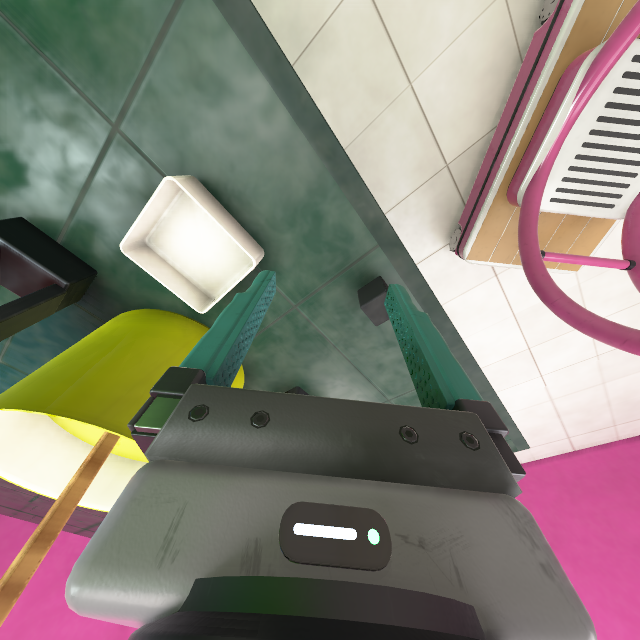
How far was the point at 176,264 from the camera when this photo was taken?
1.049 feet

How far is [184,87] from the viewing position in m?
0.222

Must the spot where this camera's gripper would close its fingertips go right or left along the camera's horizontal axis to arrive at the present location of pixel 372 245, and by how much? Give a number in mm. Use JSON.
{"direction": "right", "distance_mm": 60}

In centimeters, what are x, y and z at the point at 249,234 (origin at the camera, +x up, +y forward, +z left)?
(11.1, 29.6, 9.2)

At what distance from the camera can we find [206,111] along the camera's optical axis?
23.1 centimetres

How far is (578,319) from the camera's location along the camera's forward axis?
532 mm

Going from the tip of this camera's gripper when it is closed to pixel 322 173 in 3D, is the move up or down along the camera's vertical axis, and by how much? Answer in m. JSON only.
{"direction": "up", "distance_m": 0.141}

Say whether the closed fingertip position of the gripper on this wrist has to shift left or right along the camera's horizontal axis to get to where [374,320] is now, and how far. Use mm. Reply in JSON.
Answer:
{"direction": "right", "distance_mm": 64}

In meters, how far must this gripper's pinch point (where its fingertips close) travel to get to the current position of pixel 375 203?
0.164

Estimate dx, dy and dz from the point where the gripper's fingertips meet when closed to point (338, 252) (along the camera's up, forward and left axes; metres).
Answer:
(0.066, 0.137, -0.016)

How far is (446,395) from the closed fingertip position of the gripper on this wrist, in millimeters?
106

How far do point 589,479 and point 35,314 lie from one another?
319.7 cm

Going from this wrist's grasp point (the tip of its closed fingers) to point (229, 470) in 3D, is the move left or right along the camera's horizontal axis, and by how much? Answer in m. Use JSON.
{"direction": "left", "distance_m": 0.027}

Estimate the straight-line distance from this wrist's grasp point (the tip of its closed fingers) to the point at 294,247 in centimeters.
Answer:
16.0

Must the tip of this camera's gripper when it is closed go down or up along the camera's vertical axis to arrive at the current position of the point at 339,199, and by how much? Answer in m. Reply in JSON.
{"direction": "up", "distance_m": 0.119}

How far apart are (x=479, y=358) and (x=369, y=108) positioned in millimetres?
1455

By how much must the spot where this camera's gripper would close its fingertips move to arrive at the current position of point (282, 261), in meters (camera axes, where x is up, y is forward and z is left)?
(0.057, 0.147, 0.060)

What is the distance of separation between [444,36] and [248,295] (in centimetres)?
115.8

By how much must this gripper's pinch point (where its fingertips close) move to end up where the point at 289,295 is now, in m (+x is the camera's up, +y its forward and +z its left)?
(0.013, 0.176, 0.054)

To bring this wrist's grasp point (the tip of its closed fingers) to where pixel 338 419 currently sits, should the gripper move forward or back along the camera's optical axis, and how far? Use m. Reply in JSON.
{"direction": "back", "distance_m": 0.108}
